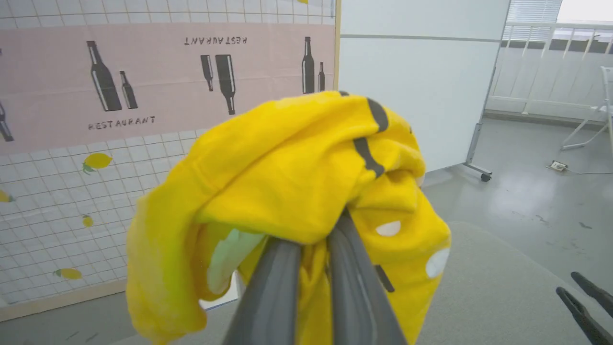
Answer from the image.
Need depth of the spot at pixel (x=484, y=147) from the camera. 2069 mm
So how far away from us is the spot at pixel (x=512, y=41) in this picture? 2657 mm
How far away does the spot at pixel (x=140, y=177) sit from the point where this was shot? 727 mm
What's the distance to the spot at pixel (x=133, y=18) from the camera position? 565 mm
